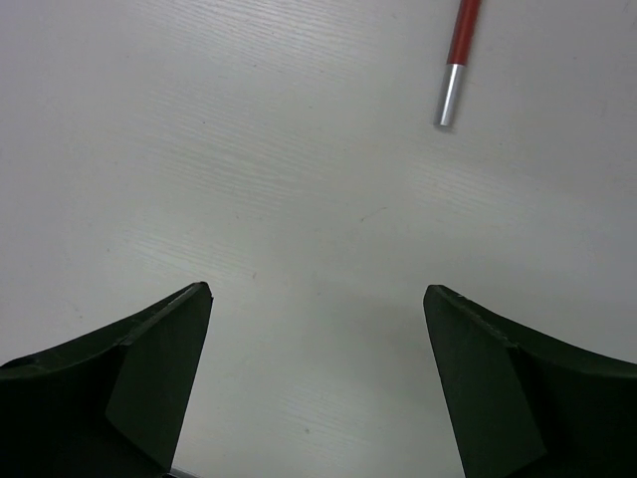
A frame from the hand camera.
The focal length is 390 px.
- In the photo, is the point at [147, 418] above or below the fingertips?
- In the photo, the point at [147, 418] is below the fingertips.
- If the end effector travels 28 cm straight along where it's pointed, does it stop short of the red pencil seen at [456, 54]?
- No.
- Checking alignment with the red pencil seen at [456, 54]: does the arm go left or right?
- Easy: right.
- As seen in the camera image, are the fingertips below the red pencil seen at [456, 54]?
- Yes.
